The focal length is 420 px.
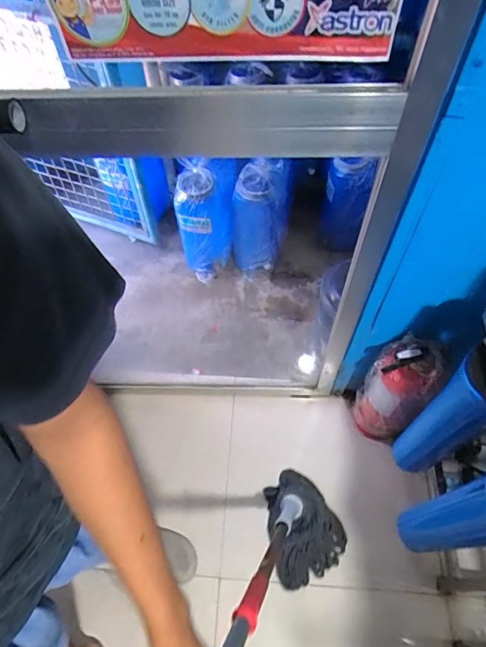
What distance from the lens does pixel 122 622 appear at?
1068 mm

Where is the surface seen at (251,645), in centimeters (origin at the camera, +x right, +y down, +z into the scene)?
(2.0, 80.5, 103.9)

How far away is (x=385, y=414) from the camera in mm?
1101

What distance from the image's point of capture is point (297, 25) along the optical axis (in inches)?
19.05

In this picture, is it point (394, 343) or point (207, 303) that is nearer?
point (394, 343)

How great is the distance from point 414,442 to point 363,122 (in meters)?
0.729

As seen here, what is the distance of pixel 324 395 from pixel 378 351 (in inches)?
12.18

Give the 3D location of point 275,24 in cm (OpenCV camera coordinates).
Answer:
(3.6, -33.3, 46.3)

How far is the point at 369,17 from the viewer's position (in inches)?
17.91

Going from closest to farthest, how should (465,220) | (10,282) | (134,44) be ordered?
1. (10,282)
2. (134,44)
3. (465,220)

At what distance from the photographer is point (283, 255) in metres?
1.596

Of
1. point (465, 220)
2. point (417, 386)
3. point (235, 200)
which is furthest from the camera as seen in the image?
point (235, 200)

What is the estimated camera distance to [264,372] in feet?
4.605

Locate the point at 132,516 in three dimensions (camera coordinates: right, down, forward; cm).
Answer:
(-9.9, 17.4, 37.4)

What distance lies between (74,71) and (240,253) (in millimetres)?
763

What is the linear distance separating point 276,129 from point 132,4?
0.217 m

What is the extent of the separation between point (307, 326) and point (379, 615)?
852 millimetres

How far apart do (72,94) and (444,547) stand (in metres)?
1.046

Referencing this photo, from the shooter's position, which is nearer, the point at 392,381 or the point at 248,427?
the point at 392,381

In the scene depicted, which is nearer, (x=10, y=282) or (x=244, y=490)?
(x=10, y=282)

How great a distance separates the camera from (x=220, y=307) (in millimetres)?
1613

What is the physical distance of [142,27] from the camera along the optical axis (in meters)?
0.476

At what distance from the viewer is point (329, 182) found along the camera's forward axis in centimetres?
142.8
